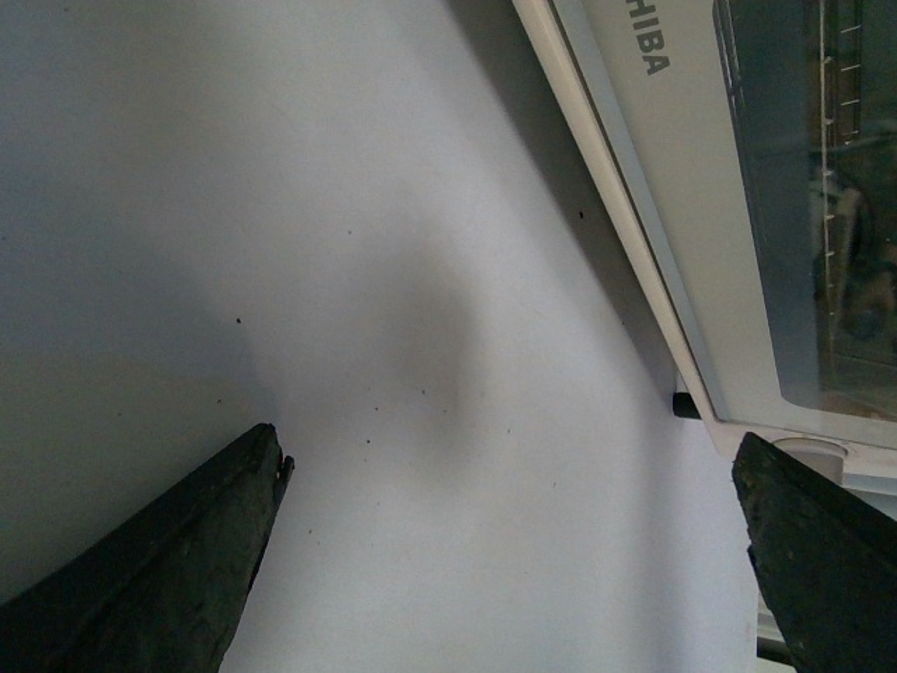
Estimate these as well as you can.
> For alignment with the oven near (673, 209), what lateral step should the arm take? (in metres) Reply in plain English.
The TCP must translate sideways to align with the oven near (673, 209), by 0.065 m right.
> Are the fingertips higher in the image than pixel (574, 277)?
No.
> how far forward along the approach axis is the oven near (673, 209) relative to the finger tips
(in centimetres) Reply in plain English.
Along where the gripper points, the separation between its tips and the oven near (673, 209) is 10.3 cm.
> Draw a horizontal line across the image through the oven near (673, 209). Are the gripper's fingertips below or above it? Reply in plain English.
The gripper's fingertips appear below the oven near (673, 209) in the image.
